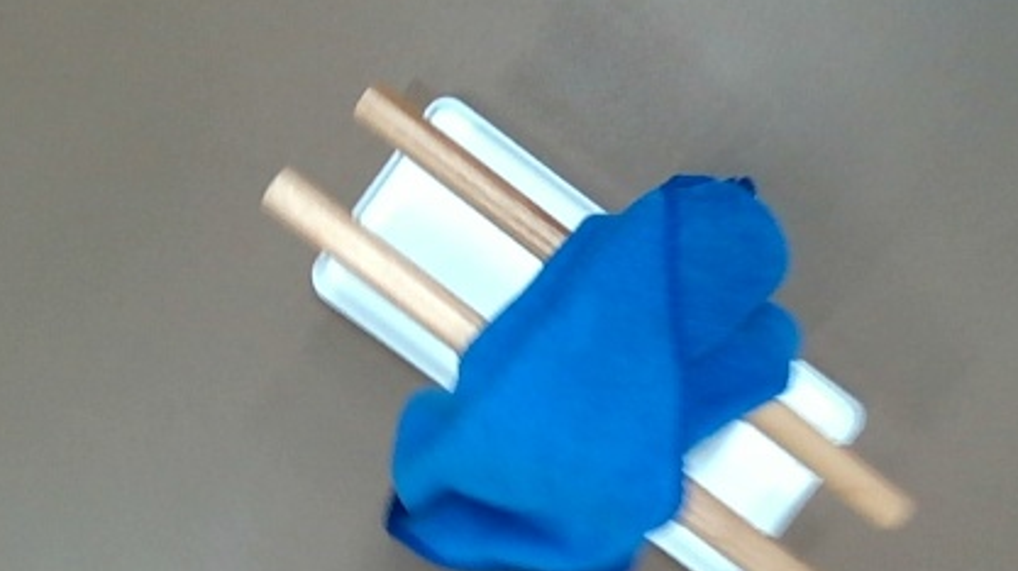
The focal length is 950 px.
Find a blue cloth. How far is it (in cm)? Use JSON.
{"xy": [540, 472], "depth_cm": 29.8}
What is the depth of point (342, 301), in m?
0.43
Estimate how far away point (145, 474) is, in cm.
44.4
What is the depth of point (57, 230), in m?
0.43
